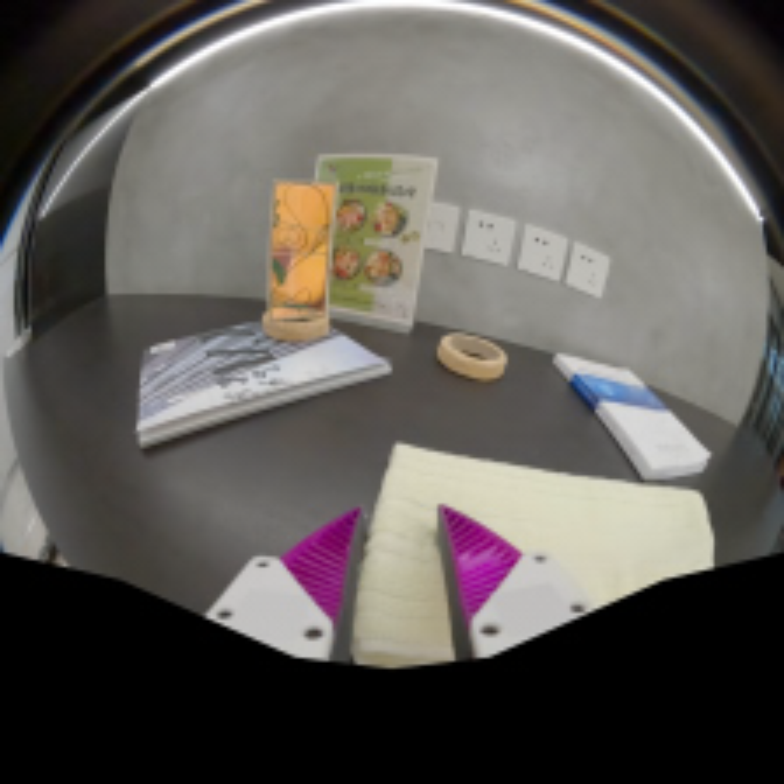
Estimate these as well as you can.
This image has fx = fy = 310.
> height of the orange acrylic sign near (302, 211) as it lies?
The orange acrylic sign near (302, 211) stands 8.8 inches high.
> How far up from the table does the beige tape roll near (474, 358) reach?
In this pose, the height of the beige tape roll near (474, 358) is 1.1 inches.
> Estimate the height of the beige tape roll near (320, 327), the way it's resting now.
In this pose, the height of the beige tape roll near (320, 327) is 1.3 inches.
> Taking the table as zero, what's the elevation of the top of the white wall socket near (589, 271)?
Measured up from the table, the highest point of the white wall socket near (589, 271) is at 8.9 inches.
